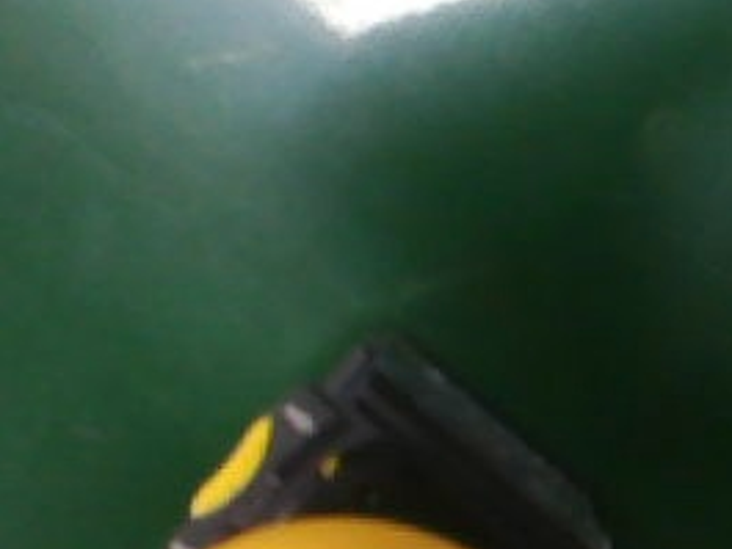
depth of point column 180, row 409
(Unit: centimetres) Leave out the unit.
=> 17.2
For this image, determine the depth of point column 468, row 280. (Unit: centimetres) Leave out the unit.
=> 16.5
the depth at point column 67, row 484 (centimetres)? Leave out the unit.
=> 17.5
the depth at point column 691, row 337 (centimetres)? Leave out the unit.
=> 16.3
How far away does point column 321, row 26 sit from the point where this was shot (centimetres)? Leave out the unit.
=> 16.4
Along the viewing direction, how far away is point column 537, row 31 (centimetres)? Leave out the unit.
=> 16.1
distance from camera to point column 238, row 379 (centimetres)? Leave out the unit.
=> 17.1
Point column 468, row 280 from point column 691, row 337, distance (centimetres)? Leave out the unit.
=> 2.8
